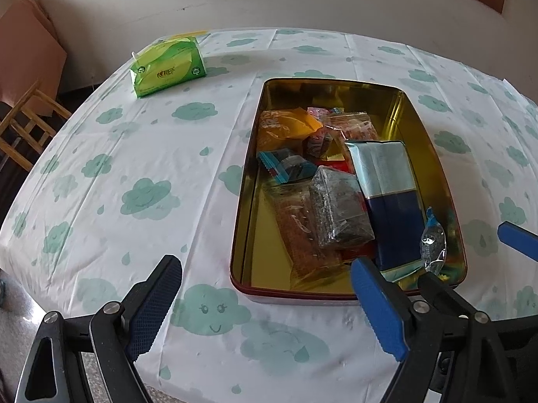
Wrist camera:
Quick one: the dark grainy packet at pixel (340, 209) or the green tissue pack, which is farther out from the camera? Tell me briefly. Looks like the green tissue pack.
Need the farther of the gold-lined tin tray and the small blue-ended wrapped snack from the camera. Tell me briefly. The gold-lined tin tray is further.
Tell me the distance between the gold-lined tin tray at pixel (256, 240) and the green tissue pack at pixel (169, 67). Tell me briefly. It's about 32.8cm.
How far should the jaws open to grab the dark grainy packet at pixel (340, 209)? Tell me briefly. About 4.0cm, judging by the image.
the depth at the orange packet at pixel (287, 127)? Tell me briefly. I'd say 23.4cm.
